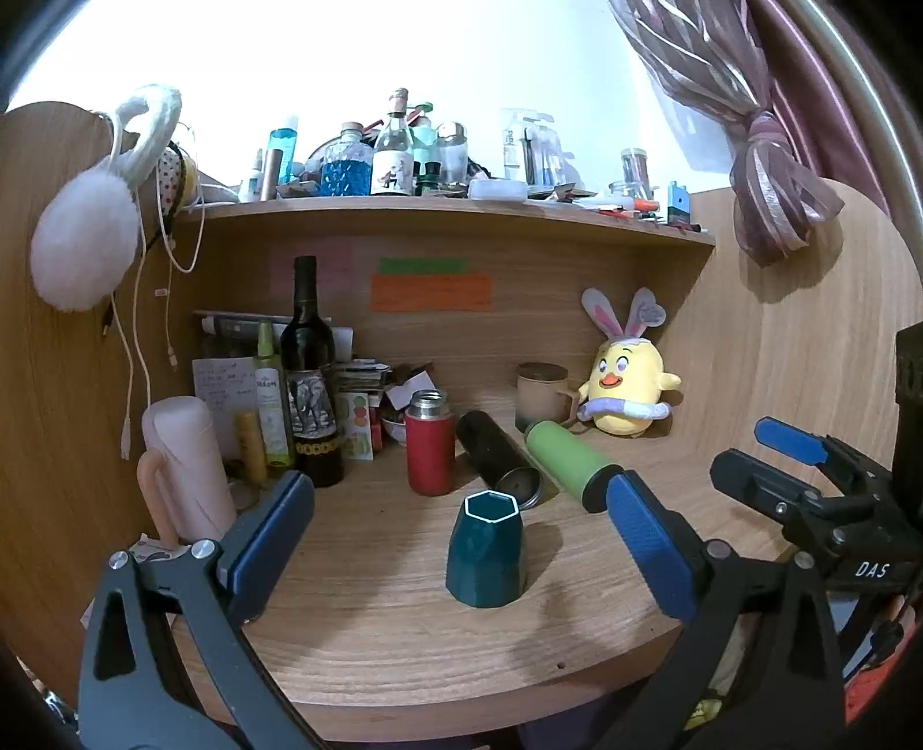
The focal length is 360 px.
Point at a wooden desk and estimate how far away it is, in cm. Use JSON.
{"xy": [404, 647], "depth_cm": 21.1}
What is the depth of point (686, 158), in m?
0.499
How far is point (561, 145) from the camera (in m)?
0.584
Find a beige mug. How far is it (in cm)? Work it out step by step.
Position in the image: (543, 396)
Endpoints: (516, 397), (574, 397)
Size in pixels = 574 − 516 = 58 px
Actual size ≈ 10.2 cm
Depth = focal length × actual size ÷ size in pixels = 360 × 10.2 ÷ 58 = 63.3 cm
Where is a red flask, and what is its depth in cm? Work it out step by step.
Position in the image: (430, 443)
Endpoints: (405, 444), (454, 441)
Size in pixels = √((454 − 405)² + (444 − 441)²) = 49 px
Actual size ≈ 5.9 cm
Depth = focal length × actual size ÷ size in pixels = 360 × 5.9 ÷ 49 = 43.3 cm
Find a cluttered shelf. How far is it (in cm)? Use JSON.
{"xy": [450, 211], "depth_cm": 36.6}
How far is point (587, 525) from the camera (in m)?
0.365
